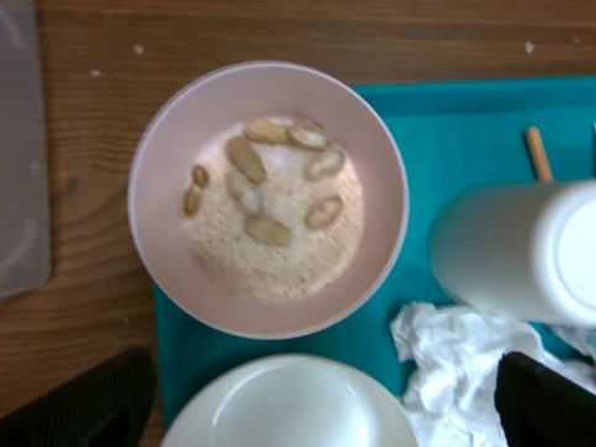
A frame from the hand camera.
### L/R offset to the small bowl seen at (250, 91) from the tips (cm)? Format: JSON Use signs: + is right.
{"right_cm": -3.6}

### Determine if the end effector, advanced 10 cm along its pointing direction, would still be short of the white cup. Format: JSON
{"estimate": false}

### Along the approach axis only, how far from the fingertips to the small bowl seen at (250, 91) (cm)? Format: JSON
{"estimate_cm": 12.7}

### Does aligning the hand with the white cup involve moving right? Format: JSON
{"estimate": true}

### Up or down in the image to point at the small bowl seen at (250, 91)? Format: JSON
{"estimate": "up"}

